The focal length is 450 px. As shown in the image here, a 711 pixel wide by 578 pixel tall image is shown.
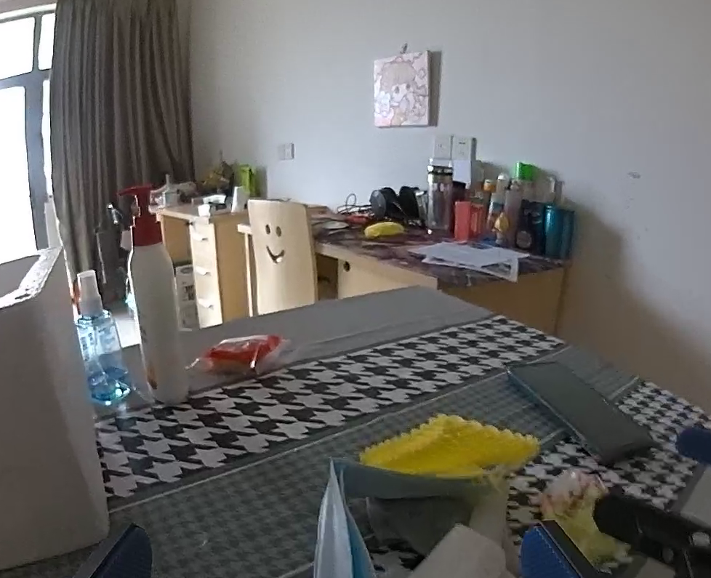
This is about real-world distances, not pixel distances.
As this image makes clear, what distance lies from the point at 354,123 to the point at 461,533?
6.080ft

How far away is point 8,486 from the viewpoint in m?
0.17

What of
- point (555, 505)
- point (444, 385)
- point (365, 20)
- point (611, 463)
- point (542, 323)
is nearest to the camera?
point (555, 505)

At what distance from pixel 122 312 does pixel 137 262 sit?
2.78 meters

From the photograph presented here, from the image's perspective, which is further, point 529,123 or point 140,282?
point 529,123

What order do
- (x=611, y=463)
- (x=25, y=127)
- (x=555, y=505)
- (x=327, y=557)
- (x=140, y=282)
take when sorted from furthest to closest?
(x=25, y=127), (x=140, y=282), (x=611, y=463), (x=555, y=505), (x=327, y=557)

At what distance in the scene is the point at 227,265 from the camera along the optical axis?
72.73 inches

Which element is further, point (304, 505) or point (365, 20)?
point (365, 20)

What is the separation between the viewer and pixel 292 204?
116.2 centimetres

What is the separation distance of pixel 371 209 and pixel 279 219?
470 millimetres

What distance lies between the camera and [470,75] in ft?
4.40

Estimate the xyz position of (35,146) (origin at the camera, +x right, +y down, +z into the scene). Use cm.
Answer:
(-247.9, -132.6, 282.2)

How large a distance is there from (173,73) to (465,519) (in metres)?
3.96

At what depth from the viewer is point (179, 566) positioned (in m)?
0.20

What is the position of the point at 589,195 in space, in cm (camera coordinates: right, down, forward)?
(63.8, -28.8, 110.6)

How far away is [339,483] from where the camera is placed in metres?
0.21

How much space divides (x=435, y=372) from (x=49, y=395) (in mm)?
367

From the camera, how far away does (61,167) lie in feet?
9.47

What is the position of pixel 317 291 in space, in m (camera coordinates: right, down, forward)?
(-0.100, 0.005, 1.190)

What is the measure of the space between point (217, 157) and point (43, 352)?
124.88 inches

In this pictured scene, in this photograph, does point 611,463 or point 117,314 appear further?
point 117,314

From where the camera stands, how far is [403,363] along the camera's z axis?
47.8cm

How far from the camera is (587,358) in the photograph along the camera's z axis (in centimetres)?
50.9
